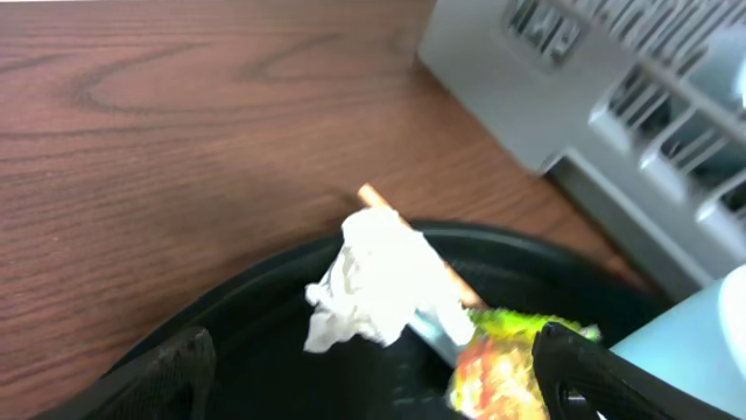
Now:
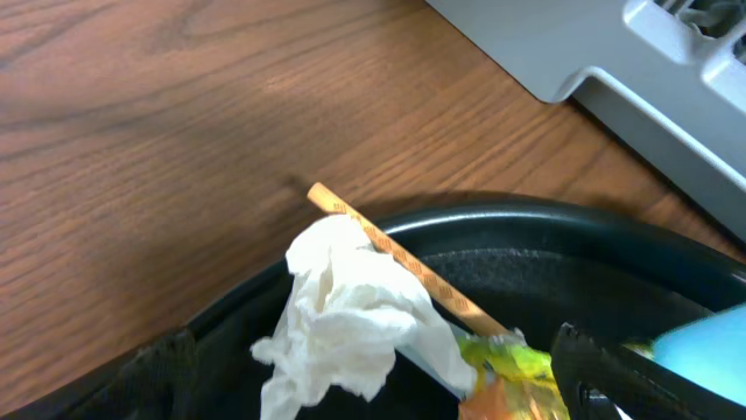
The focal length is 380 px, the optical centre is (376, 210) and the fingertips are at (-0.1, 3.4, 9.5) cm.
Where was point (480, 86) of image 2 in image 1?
[483, 154]
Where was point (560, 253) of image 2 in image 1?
[533, 277]
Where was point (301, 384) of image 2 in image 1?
[338, 322]
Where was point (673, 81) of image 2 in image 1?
[619, 165]
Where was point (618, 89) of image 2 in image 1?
[584, 167]
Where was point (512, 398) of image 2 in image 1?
[498, 347]
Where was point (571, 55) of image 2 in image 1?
[553, 139]
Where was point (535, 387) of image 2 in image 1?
[516, 342]
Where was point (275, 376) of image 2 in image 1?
[319, 312]
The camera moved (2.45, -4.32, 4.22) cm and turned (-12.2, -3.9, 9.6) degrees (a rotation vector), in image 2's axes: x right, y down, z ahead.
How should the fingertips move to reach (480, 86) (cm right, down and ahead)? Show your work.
In image 1: (483, 154)
Lens distortion: small
Corrected for the turn = (483, 154) rotated by (12.2, 3.9, -9.6) degrees = (500, 44)
Parallax in y = 44 − 86 = -42 px
Pixels from centre = 44 − 210 = -166 px
Depth = (focal length × move down − pixels from centre × move ahead) ÷ parallax = (380 × (-4.32) − (-166) × 4.22) ÷ (-42) = (-1641.6 − (-700.52)) ÷ (-42) = -941.08 ÷ (-42) = 22.4 cm
Right of the camera = (x − centre x) × depth ÷ focal length = (480 − 376) × 22.4 ÷ 380 = 6.1 cm
Down from the camera = (y − centre y) × depth ÷ focal length = (86 − 210) × 22.4 ÷ 380 = -7.3 cm
From the fingertips = (right, down, depth) − fingertips = (6.1, -7.3, 22.4) − (-0.1, 3.4, 9.5) = (6.2, -10.7, 12.9) cm
Would closing now pinch that exact spot? no
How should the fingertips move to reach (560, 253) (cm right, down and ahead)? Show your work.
In image 1: (533, 277)
Lens distortion: small
Corrected for the turn = (533, 277) rotated by (12.2, 3.9, -9.6) degrees = (565, 167)
Parallax in y = 167 − 253 = -86 px
Pixels from centre = 167 − 210 = -43 px
Depth = (focal length × move down − pixels from centre × move ahead) ÷ parallax = (380 × (-4.32) − (-43) × 4.22) ÷ (-86) = (-1641.6 − (-181.46)) ÷ (-86) = -1460.14 ÷ (-86) = 17.0 cm
Right of the camera = (x − centre x) × depth ÷ focal length = (560 − 376) × 17.0 ÷ 380 = 8.2 cm
Down from the camera = (y − centre y) × depth ÷ focal length = (253 − 210) × 17.0 ÷ 380 = 1.9 cm
From the fingertips = (right, down, depth) − fingertips = (8.2, 1.9, 17.0) − (-0.1, 3.4, 9.5) = (8.3, -1.5, 7.5) cm
Would closing now pinch that exact spot? no
